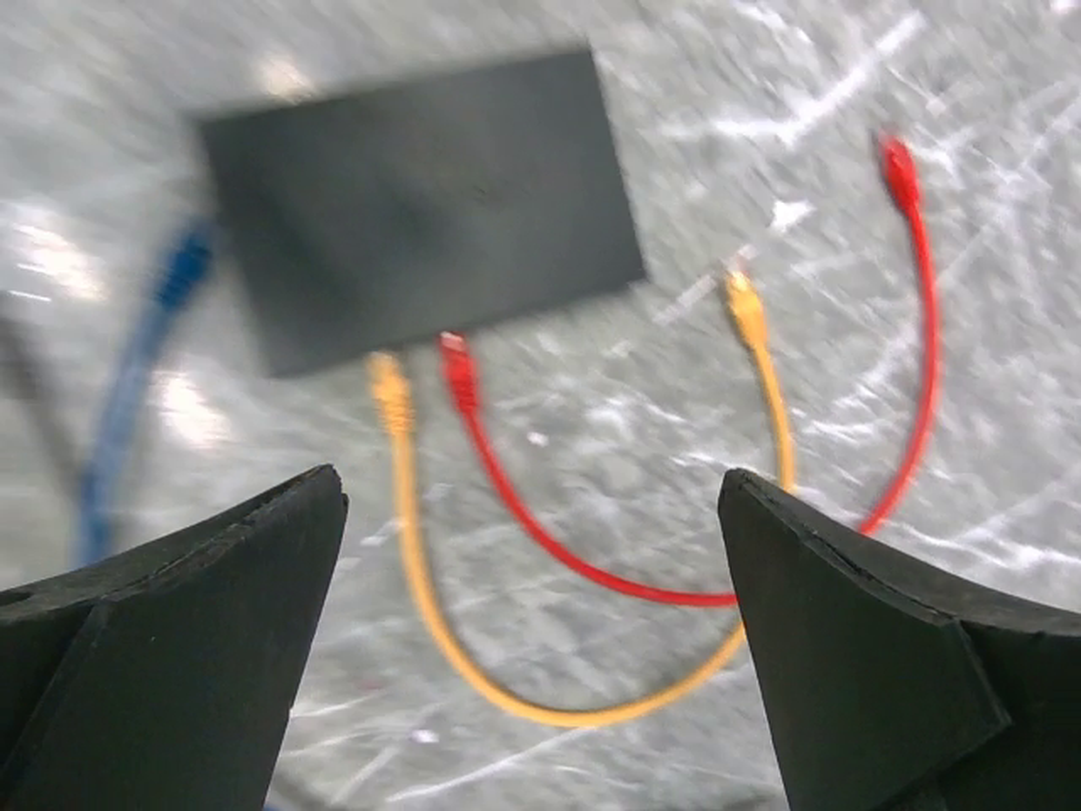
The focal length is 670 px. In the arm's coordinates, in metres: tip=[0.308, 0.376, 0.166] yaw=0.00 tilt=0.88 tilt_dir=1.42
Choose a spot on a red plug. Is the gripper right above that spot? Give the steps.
Red plug: pixel (460, 370)
Going straight down, the gripper lands at: (486, 441)
Error right in the picture ≈ -0.011 m
Error up in the picture ≈ 0.029 m
Picture right, in the arm's axes = (cos(yaw), sin(yaw)) = (cos(0.00), sin(0.00)) = (1.000, 0.000)
Picture up, in the arm's axes = (-sin(yaw), cos(yaw)) = (0.000, 1.000)
Move = error right * picture right + error up * picture up = -0.011 * (1.000, 0.000) + 0.029 * (0.000, 1.000) = (-0.011, 0.029) m
New position = tip + move = (0.308, 0.376) + (-0.011, 0.029) = (0.297, 0.405) m
Length of the move = sqrt((-0.011)^2 + 0.029^2) = 0.031 m
Lined up (within 0.02 m)? 0.031 >= 0.02, so no
